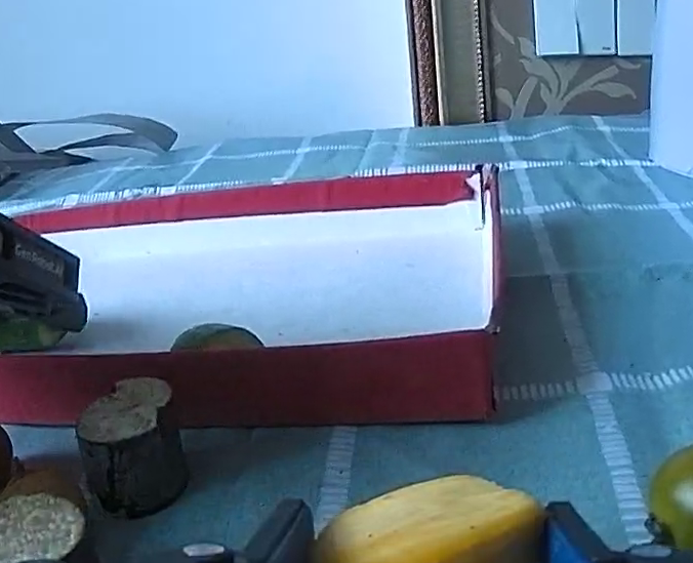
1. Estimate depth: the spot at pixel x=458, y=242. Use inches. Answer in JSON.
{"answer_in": 15.7}
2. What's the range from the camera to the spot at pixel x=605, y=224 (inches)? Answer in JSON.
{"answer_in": 16.8}
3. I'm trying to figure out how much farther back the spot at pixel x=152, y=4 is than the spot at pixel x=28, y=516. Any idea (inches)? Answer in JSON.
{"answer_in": 25.0}
